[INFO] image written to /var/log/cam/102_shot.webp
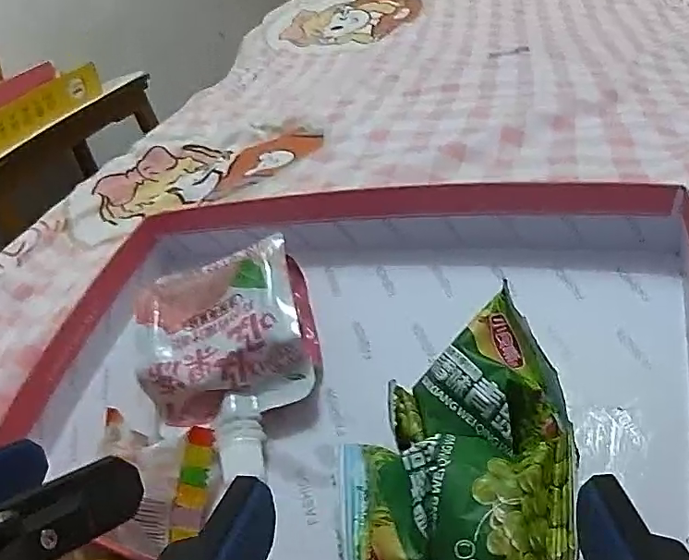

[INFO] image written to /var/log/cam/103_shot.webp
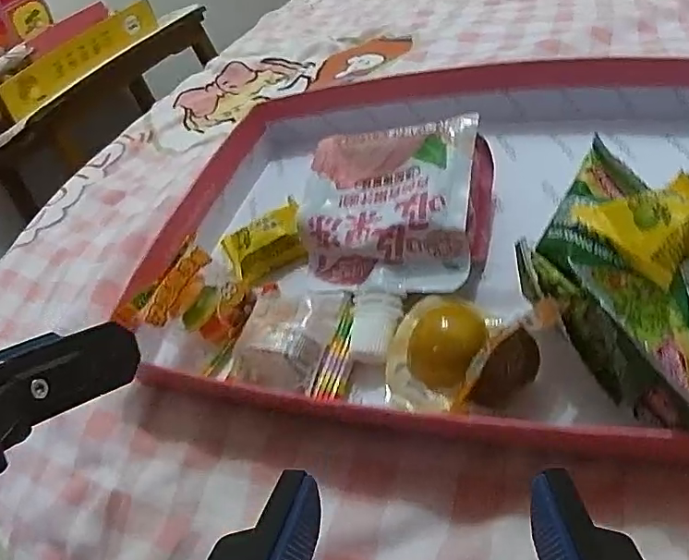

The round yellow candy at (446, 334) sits 18.2 cm from the camera.
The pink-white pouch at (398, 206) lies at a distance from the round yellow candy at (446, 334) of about 5.4 cm.
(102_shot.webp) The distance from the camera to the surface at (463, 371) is 15.2 cm.
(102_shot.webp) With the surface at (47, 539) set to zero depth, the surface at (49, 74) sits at 119.5 cm.
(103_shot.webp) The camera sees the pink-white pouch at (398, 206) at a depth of 20.9 cm.
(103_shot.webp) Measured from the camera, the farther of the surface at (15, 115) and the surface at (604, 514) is the surface at (15, 115).
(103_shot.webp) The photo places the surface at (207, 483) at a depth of 20.1 cm.
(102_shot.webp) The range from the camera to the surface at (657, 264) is 20.7 cm.
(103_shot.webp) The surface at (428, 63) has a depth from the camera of 40.6 cm.
